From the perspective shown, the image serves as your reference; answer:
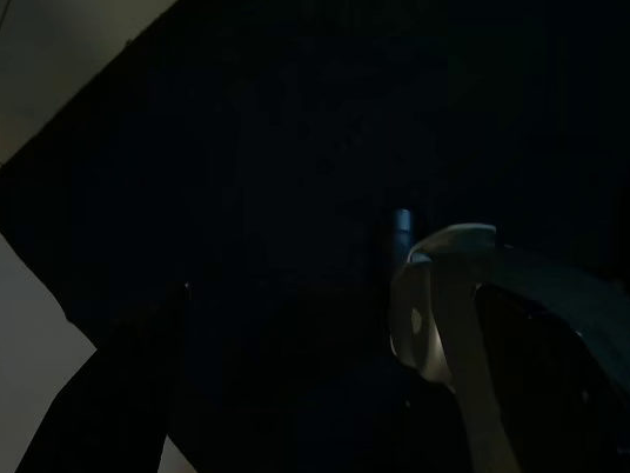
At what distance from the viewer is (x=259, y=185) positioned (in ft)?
2.120

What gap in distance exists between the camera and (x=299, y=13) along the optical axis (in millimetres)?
601

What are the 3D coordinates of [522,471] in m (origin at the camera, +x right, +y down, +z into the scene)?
(0.038, 0.043, 0.086)

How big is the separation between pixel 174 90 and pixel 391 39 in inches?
11.53

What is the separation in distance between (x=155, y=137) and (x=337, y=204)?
10.53 inches

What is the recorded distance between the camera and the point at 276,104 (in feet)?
2.032

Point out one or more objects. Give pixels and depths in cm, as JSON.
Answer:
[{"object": "black mat", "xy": [273, 138], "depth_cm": 63.2}]

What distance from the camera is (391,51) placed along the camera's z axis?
0.602 meters

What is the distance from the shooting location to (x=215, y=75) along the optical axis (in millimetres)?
621

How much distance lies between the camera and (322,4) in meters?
0.595

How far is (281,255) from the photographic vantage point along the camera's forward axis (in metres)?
0.665

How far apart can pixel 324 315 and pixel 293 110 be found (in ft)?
0.929

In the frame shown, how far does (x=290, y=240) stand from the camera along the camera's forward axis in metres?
0.661

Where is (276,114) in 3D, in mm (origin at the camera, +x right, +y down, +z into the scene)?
(-50, -161, 623)

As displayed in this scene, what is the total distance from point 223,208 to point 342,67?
0.245 m
